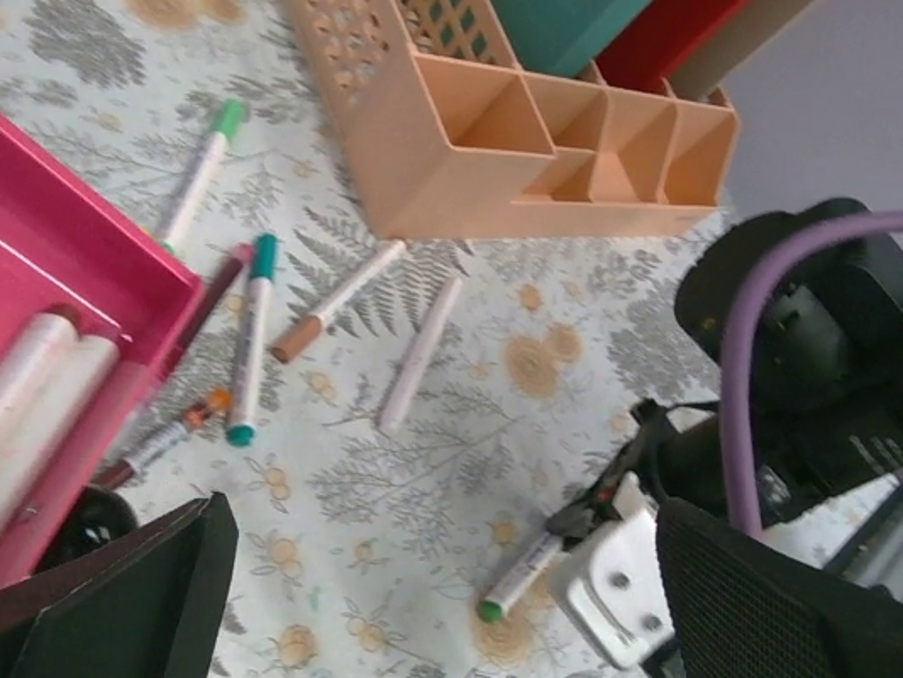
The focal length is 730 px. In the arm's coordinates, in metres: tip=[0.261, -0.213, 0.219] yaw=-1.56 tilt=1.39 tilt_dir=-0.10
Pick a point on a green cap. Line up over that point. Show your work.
Green cap: pixel (229, 117)
Going straight down, the gripper lands at: (185, 653)
Error right in the image: about -0.029 m, ignoring height (the point only appears right of the landing spot because of the viewpoint)
Error up in the image: about 0.290 m
Image right, in the arm's axes = (cos(yaw), sin(yaw)) = (cos(-1.56), sin(-1.56)) = (0.011, -1.000)
Image up, in the arm's axes = (-sin(yaw), cos(yaw)) = (1.000, 0.011)
Move = error right * image right + error up * image up = -0.029 * (0.011, -1.000) + 0.290 * (1.000, 0.011) = (0.290, 0.032) m
Target = tip + move = (0.261, -0.213) + (0.290, 0.032) = (0.551, -0.181) m
Distance to move = sqrt(0.290^2 + 0.032^2) = 0.292 m
Lined up already (within 0.02 m)? 0.292 >= 0.02, so no
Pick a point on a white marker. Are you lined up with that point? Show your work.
White marker: pixel (434, 322)
Going straight down, the gripper lands at: (185, 653)
Error right in the image: about 0.111 m
Error up in the image: about 0.203 m
Image right, in the arm's axes = (cos(yaw), sin(yaw)) = (cos(-1.56), sin(-1.56)) = (0.011, -1.000)
Image up, in the arm's axes = (-sin(yaw), cos(yaw)) = (1.000, 0.011)
Move = error right * image right + error up * image up = 0.111 * (0.011, -1.000) + 0.203 * (1.000, 0.011) = (0.204, -0.109) m
Target = tip + move = (0.261, -0.213) + (0.204, -0.109) = (0.465, -0.322) m
Distance to move = sqrt(0.204^2 + (-0.109)^2) = 0.231 m
Lined up (within 0.02 m)? 0.231 >= 0.02, so no
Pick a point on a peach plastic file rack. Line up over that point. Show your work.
Peach plastic file rack: pixel (424, 58)
Going straight down, the gripper lands at: (185, 653)
Error right in the image: about 0.052 m
Error up in the image: about 0.307 m
Image right, in the arm's axes = (cos(yaw), sin(yaw)) = (cos(-1.56), sin(-1.56)) = (0.011, -1.000)
Image up, in the arm's axes = (-sin(yaw), cos(yaw)) = (1.000, 0.011)
Move = error right * image right + error up * image up = 0.052 * (0.011, -1.000) + 0.307 * (1.000, 0.011) = (0.308, -0.049) m
Target = tip + move = (0.261, -0.213) + (0.308, -0.049) = (0.569, -0.262) m
Distance to move = sqrt(0.308^2 + (-0.049)^2) = 0.312 m
Lined up already (within 0.02 m)? 0.312 >= 0.02, so no
